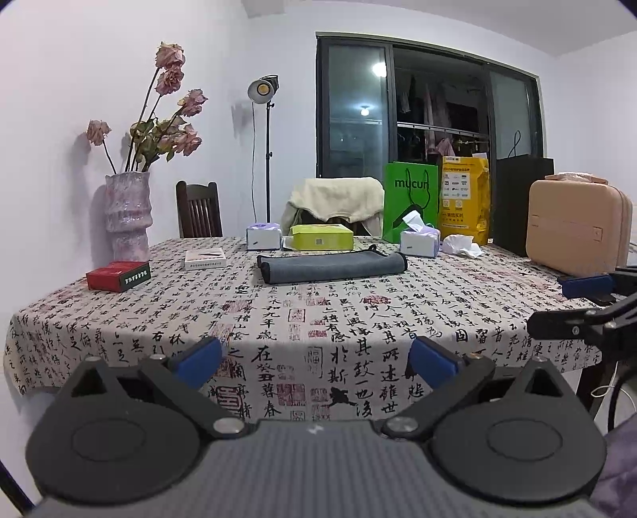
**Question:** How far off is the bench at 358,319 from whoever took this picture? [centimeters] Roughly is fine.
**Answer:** 39 cm

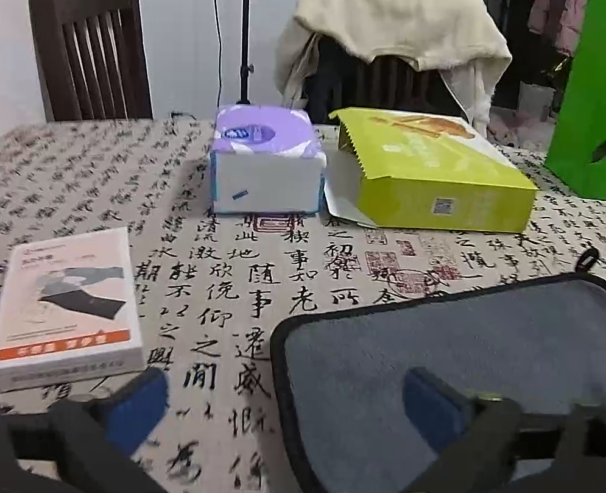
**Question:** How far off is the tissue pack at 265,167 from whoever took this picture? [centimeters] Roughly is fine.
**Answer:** 38 cm

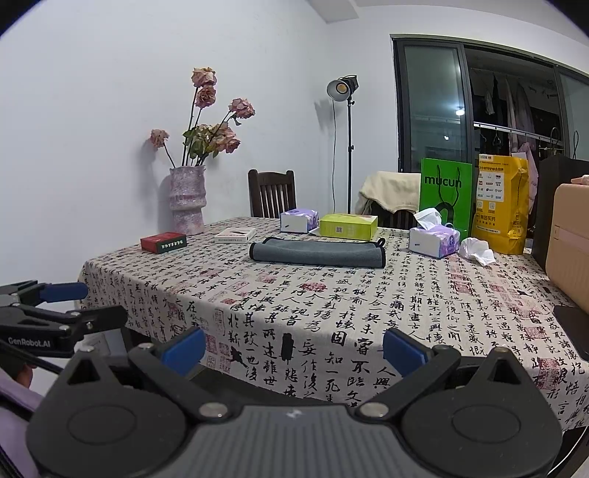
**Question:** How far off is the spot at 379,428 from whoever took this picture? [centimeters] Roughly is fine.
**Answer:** 5 cm

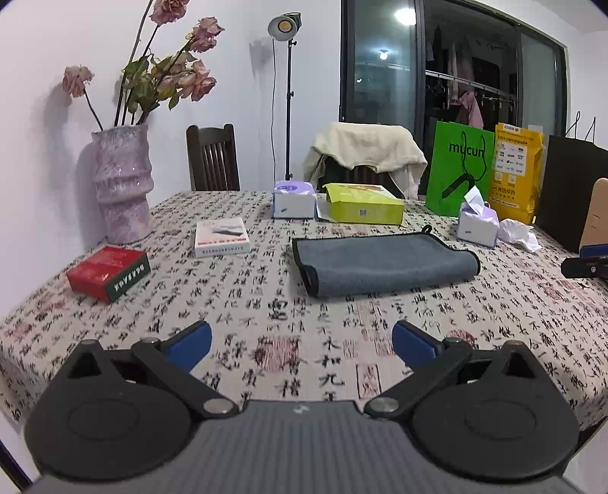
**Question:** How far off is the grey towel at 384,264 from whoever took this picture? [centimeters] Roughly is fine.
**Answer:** 42 cm

